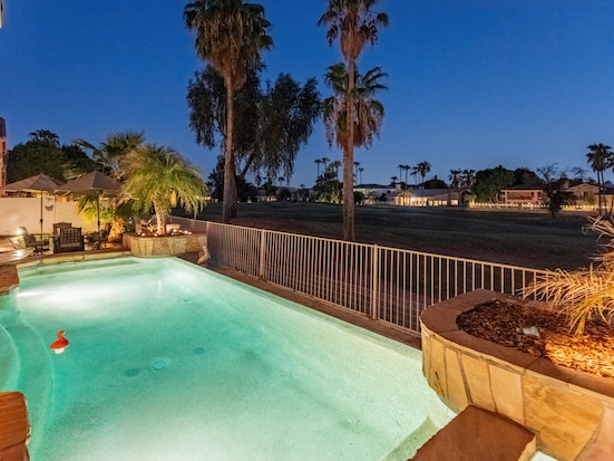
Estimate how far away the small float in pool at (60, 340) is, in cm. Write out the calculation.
Opposite edges: (64, 331), (53, 351)
True span ≈ 32.9 cm
Span in pixels = √((64 − 53)² + (351 − 331)²) = 23 px
Focal length ≈ 340 px
Depth = focal length × true span ÷ span in pixels = 340 × 32.9 ÷ 23 = 486.3 cm
